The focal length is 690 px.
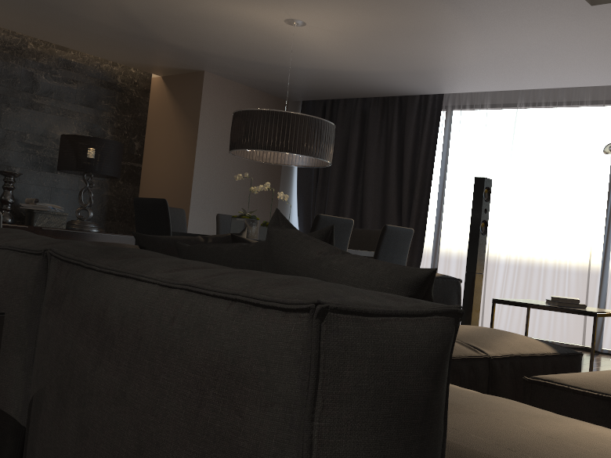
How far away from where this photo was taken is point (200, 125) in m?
7.53

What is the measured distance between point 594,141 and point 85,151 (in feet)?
16.5

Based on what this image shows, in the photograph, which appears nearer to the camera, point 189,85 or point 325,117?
point 189,85

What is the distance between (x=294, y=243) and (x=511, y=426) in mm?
572

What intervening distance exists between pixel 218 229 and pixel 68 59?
2.75 m

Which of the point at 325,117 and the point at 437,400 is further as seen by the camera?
the point at 325,117

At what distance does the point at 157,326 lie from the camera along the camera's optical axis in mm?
1131

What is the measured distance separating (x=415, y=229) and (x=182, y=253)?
5995mm

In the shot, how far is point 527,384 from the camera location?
2235 millimetres

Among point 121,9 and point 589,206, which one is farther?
point 589,206

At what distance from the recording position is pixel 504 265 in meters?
7.06

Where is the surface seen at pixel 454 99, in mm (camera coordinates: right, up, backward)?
(1675, 1463, -7612)

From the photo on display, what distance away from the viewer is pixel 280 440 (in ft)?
2.78

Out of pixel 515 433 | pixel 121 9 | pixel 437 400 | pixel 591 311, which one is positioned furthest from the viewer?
pixel 121 9

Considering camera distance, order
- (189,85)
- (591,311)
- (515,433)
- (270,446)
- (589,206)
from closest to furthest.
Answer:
(270,446), (515,433), (591,311), (589,206), (189,85)

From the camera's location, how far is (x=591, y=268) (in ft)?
21.2

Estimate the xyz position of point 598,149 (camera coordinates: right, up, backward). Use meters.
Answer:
(2.89, 0.79, -6.50)

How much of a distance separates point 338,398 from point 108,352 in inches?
22.1

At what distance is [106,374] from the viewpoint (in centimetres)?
122

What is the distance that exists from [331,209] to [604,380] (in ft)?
20.2

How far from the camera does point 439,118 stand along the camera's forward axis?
747 centimetres

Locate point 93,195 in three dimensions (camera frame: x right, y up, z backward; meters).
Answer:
(-2.25, 0.36, -7.80)

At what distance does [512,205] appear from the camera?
23.2 ft
